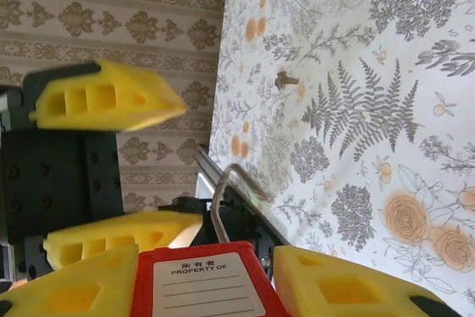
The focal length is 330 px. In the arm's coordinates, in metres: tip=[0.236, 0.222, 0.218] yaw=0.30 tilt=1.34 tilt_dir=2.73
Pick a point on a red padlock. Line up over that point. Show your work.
Red padlock: at (207, 287)
Going straight down, the gripper lands at: (209, 260)
Offset right in the image: about 0.005 m
Offset up in the image: about -0.006 m
Image right, in the arm's axes = (cos(yaw), sin(yaw)) = (cos(0.30), sin(0.30)) = (0.955, 0.296)
Image up, in the arm's axes = (-sin(yaw), cos(yaw)) = (-0.296, 0.955)
Move = offset right * image right + offset up * image up = 0.005 * (0.955, 0.296) + (-0.006) * (-0.296, 0.955) = (0.007, -0.004) m
Target = tip + move = (0.236, 0.222) + (0.007, -0.004) = (0.243, 0.218) m
Distance to move = sqrt(0.007^2 + (-0.004)^2) = 0.008 m
Already lined up (within 0.02 m)? 0.008 < 0.02, so yes
